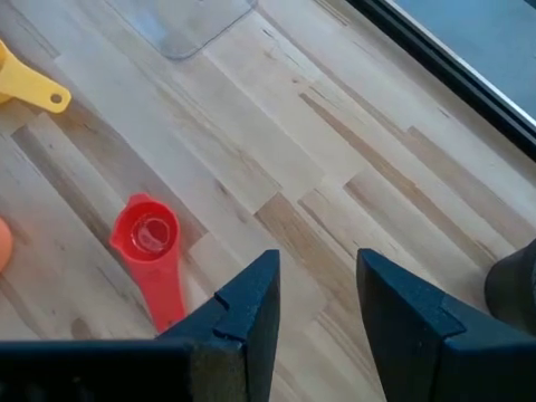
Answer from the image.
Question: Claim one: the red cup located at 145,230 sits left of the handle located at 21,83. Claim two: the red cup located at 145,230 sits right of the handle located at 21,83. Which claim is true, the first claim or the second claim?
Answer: The second claim.

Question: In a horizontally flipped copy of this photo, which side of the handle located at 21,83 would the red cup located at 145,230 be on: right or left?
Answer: Left.

